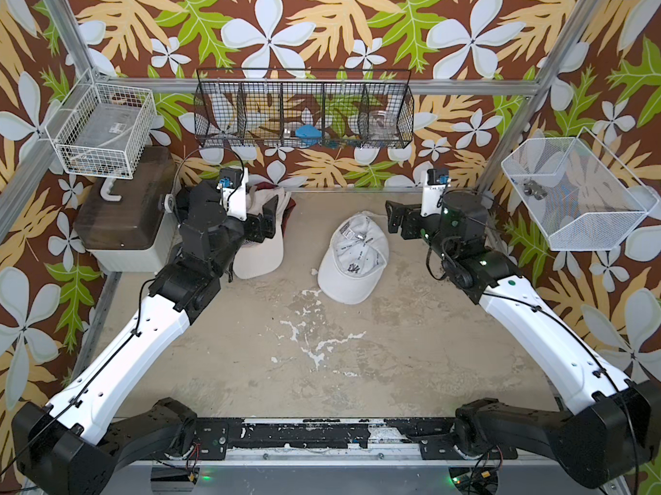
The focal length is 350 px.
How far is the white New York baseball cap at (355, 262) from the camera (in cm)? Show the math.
Opposite edges: (326, 253), (384, 271)
Real size ≈ 17.1 cm
Size in the image = √((384 − 326)² + (271 − 253)²) = 61 px
Distance = focal length × real size ÷ size in the image = 350 × 17.1 ÷ 61 = 98.1 cm
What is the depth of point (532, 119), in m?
1.011
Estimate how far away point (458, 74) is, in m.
0.947
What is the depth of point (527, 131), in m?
1.036
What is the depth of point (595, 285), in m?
0.787
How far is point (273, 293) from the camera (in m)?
0.985
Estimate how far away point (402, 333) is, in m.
0.921
